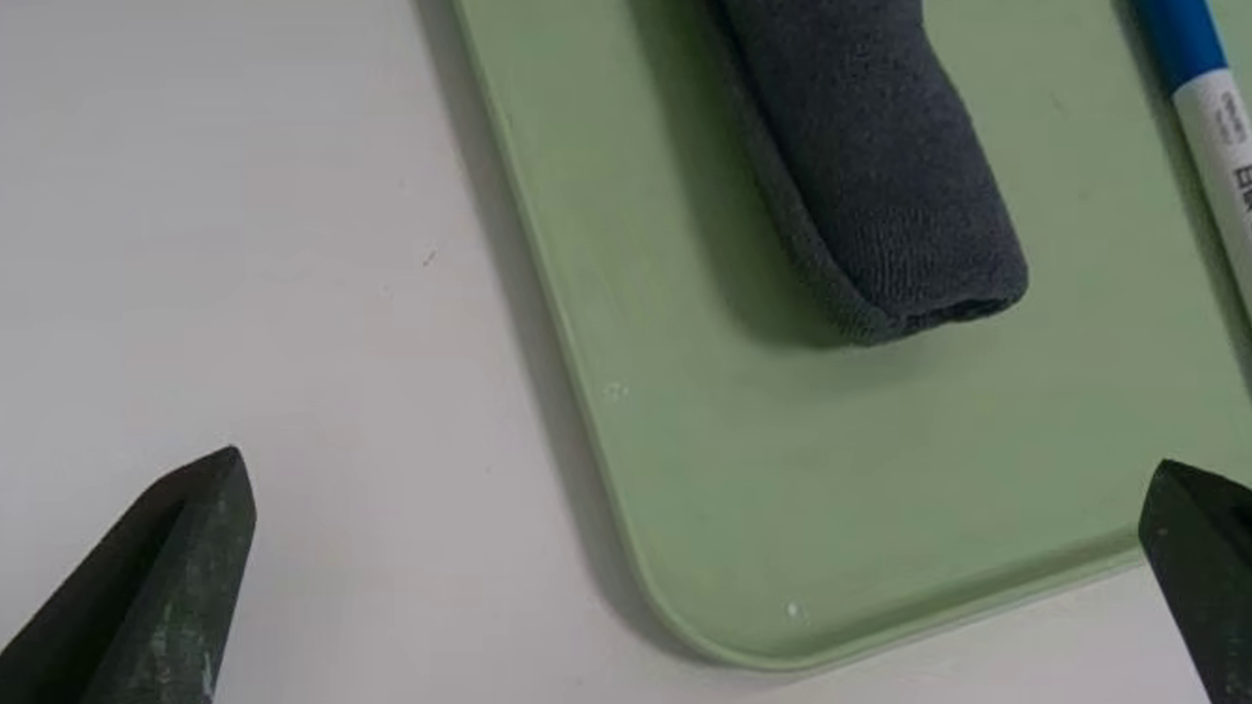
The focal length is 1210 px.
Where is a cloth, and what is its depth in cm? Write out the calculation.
Location: (843, 95)
Opposite edges: (740, 122), (932, 49)
Apparent size = √((932 - 740)² + (122 - 49)²) = 205 px
Real size ≈ 4.6 cm
Distance = focal length · real size / apparent size = 1210 · 4.6 / 205 = 27.2 cm
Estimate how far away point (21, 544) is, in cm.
25.1
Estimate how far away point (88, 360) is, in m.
0.261
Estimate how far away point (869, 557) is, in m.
0.290
